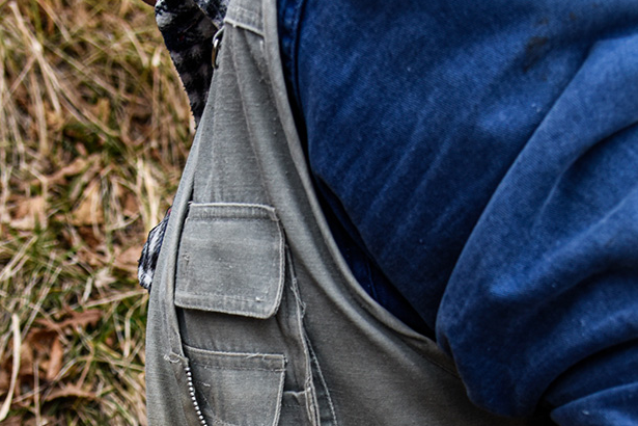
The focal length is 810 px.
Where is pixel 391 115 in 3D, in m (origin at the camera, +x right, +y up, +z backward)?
(0.09, 0.12, -1.00)

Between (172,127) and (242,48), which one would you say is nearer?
(242,48)

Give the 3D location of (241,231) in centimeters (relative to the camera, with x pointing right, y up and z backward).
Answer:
(-12, -3, -123)

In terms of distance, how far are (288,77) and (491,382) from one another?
1.59ft

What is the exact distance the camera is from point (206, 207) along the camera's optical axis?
4.20 feet

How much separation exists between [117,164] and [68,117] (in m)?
0.32

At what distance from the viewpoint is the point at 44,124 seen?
11.7 ft

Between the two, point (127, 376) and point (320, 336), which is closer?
point (320, 336)

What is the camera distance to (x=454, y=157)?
3.20ft

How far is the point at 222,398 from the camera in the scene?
1.32 metres

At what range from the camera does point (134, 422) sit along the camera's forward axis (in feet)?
9.45

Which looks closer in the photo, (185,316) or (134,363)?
(185,316)

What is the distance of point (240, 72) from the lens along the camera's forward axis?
45.0 inches

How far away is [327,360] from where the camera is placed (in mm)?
1241

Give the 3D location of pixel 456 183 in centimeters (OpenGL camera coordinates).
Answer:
(16, 3, -98)

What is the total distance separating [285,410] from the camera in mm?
1278

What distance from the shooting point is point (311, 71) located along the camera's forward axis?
41.5 inches

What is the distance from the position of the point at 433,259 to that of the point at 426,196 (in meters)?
0.08

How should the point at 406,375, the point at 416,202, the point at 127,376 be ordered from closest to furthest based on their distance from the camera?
1. the point at 416,202
2. the point at 406,375
3. the point at 127,376

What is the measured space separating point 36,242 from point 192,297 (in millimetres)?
2092

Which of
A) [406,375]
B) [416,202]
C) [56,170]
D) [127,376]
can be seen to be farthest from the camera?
[56,170]

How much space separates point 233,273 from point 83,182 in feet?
7.95

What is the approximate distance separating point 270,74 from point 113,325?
7.10ft
